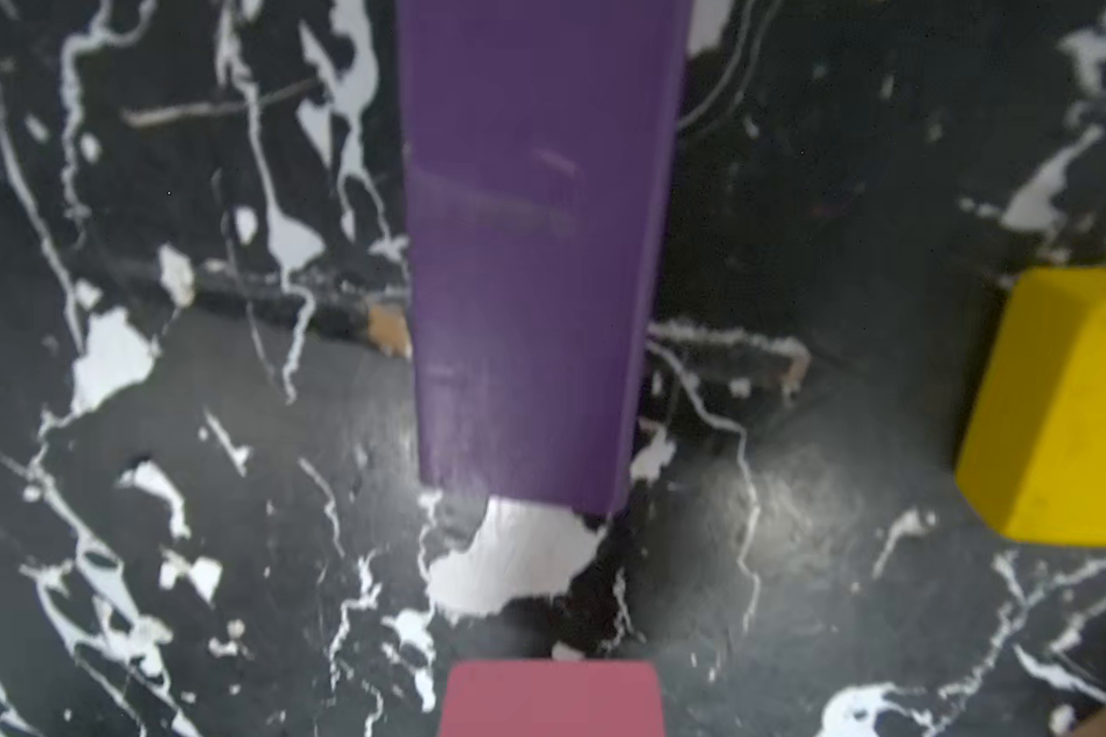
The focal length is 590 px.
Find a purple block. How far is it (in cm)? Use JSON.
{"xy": [538, 208], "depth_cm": 6.6}
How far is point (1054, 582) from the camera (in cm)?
9.4
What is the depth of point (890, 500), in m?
0.091
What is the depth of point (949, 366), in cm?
8.1
